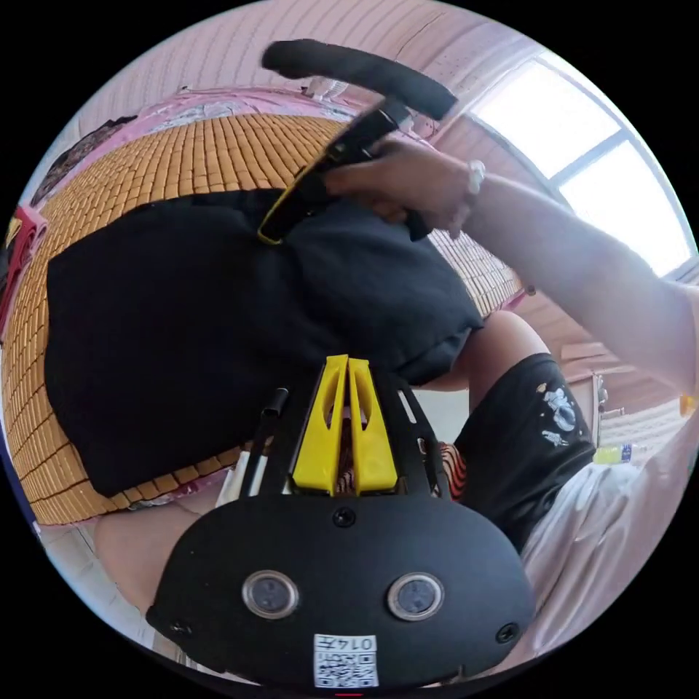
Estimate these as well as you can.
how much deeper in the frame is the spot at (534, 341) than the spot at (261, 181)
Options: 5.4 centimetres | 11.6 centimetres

5.4 centimetres

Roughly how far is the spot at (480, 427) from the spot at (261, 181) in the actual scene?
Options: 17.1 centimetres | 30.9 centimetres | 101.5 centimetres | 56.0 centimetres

56.0 centimetres

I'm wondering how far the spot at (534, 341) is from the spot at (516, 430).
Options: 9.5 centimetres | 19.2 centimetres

19.2 centimetres

